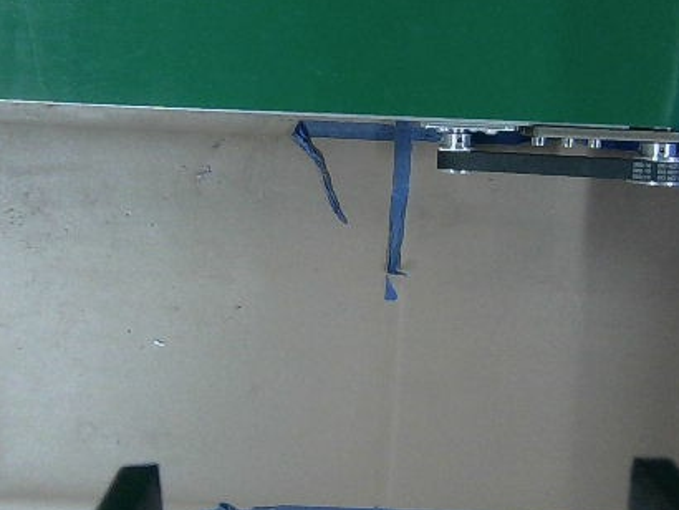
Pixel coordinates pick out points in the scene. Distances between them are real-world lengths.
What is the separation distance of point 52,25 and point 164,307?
178mm

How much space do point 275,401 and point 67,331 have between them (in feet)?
0.44

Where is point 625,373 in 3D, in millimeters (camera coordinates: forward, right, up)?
(481, 176, -73)

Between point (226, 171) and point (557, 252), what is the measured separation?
0.20 meters

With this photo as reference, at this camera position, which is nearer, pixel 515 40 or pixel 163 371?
pixel 515 40

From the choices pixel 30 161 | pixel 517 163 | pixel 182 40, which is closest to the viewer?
pixel 182 40

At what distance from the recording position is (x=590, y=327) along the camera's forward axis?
0.48 meters

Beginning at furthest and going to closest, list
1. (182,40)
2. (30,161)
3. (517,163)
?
(30,161) > (517,163) > (182,40)

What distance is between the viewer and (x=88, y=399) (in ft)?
1.57

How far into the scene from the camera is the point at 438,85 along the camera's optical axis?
380 mm

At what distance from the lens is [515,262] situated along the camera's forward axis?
0.47m

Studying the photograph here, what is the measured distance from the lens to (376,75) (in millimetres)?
378

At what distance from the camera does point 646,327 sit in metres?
0.48

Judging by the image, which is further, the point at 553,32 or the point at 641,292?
the point at 641,292

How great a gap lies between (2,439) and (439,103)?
33.5 cm

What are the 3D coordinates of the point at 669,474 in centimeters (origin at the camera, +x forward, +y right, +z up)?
(13.9, 5.8, -3.9)

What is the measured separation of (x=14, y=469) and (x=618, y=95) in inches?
16.32

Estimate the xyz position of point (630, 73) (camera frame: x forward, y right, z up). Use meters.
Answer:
(0.380, 0.145, 0.091)

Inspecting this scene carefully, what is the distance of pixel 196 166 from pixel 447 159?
14.9 centimetres

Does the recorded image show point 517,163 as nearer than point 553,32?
No

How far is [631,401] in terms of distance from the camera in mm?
484

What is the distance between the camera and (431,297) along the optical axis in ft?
1.54

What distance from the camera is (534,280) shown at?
0.47m
